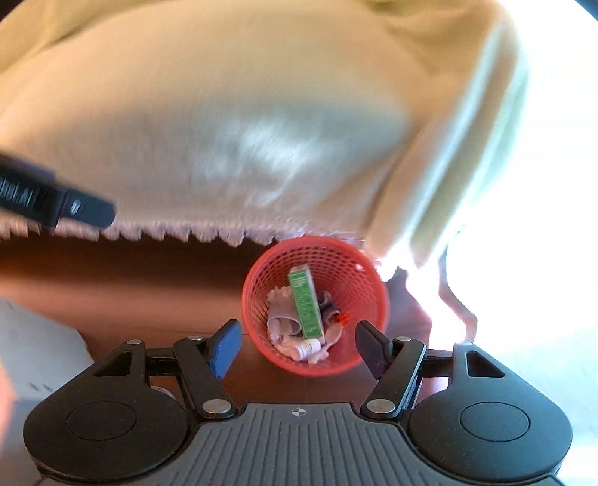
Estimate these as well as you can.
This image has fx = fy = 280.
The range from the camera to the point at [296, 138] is 30.0 centimetres.
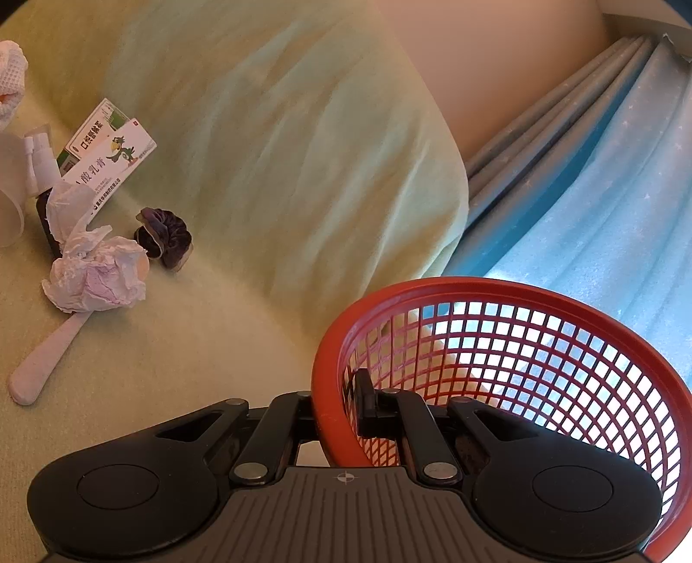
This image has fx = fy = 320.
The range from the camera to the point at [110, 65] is 21.9 centimetres.
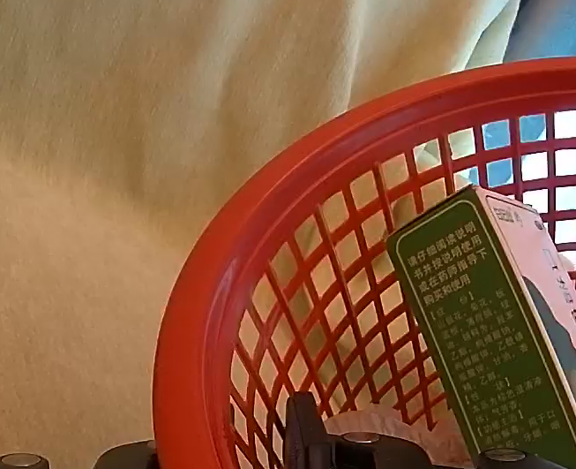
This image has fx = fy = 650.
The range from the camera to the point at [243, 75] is 45.4 centimetres.
